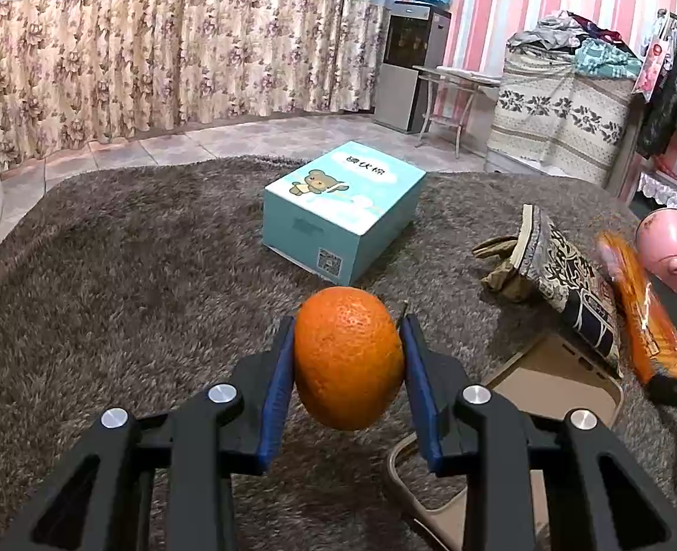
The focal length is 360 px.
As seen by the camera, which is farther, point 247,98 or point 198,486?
point 247,98

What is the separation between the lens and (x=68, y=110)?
1412 millimetres

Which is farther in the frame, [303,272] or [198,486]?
[303,272]

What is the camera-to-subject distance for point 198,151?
177.4cm

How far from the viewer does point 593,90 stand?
4.524ft

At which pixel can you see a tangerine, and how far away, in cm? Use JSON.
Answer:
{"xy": [349, 357], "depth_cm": 9.6}

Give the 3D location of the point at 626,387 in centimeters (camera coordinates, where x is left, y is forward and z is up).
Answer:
(-18.4, 17.4, -7.9)

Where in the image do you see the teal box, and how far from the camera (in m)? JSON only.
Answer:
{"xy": [343, 218], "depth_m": 0.204}

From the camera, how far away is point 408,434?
0.15 meters

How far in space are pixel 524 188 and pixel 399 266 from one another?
0.23 meters

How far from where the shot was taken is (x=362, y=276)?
23.6 cm

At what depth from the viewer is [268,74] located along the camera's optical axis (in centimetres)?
214.9

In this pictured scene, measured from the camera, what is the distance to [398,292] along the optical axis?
22.9cm

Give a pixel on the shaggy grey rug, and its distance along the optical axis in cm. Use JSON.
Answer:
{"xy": [112, 274], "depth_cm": 19.6}

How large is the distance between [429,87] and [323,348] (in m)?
2.68

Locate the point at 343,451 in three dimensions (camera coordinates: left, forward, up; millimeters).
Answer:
(-2, 142, -75)

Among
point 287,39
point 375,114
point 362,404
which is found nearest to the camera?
point 362,404

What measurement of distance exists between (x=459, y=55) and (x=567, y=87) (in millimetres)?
1113

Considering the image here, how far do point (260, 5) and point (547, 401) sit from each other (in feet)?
8.09

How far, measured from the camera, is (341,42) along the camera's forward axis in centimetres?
229.7
